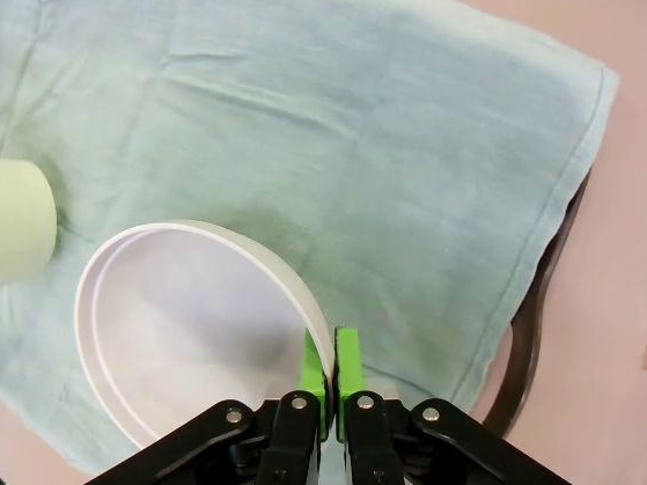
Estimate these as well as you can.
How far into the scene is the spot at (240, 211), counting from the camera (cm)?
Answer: 19.4cm
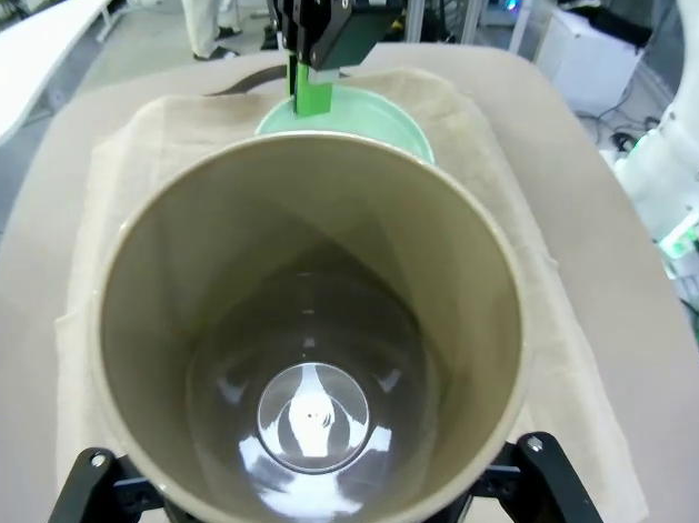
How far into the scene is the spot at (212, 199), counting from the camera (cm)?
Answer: 11.1cm
